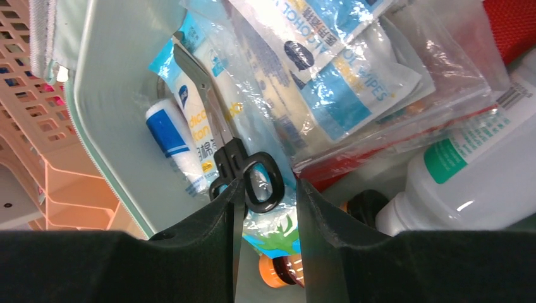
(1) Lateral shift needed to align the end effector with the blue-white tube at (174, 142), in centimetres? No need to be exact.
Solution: 8 left
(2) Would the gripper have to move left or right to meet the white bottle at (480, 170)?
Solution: right
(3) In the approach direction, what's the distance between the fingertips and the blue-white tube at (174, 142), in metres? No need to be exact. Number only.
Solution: 0.07
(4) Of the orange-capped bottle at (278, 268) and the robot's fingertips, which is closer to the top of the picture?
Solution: the robot's fingertips
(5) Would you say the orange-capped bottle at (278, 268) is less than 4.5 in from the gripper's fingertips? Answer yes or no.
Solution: yes
